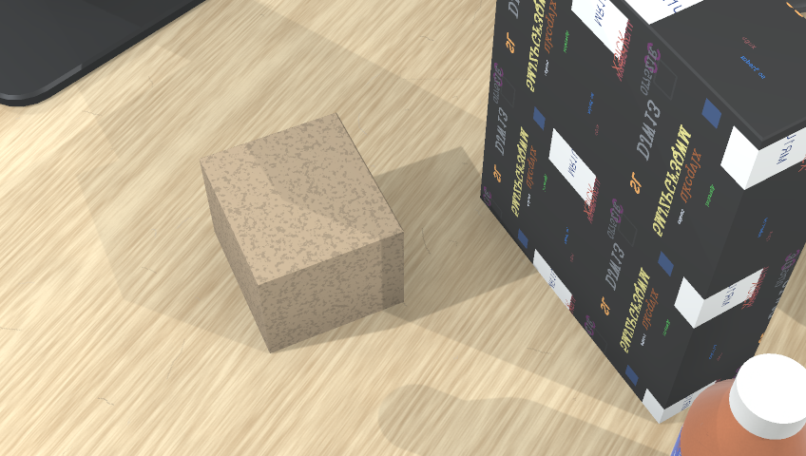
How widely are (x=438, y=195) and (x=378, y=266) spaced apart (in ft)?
0.306

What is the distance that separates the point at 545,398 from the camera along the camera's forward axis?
60.3cm

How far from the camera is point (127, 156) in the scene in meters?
0.695

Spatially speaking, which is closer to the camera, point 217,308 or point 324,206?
point 324,206

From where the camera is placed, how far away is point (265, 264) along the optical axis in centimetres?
57.3

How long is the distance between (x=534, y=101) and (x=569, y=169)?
3.6 cm

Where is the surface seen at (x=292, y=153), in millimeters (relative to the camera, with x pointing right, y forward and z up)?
(-56, 613, 38)

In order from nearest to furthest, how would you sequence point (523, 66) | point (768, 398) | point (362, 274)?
point (768, 398) < point (523, 66) < point (362, 274)

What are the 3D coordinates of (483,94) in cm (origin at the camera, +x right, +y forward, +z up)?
(4.8, 72.4, 7.9)

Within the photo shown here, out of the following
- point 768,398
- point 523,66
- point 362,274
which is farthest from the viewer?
point 362,274

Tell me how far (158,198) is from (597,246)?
25.2 cm

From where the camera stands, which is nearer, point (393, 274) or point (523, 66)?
point (523, 66)

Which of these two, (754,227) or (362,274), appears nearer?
(754,227)

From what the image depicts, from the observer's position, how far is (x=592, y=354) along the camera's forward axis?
2.026 feet

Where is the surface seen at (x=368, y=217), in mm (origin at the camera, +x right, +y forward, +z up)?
(-17, 589, 5)

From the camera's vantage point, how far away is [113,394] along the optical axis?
0.604 meters

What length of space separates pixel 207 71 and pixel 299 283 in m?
0.208

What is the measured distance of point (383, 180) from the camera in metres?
0.685

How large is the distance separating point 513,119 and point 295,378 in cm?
16.9

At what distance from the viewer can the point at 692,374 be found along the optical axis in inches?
22.29

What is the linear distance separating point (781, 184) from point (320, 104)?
327mm

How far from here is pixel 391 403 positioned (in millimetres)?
601

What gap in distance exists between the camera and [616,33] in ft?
1.569
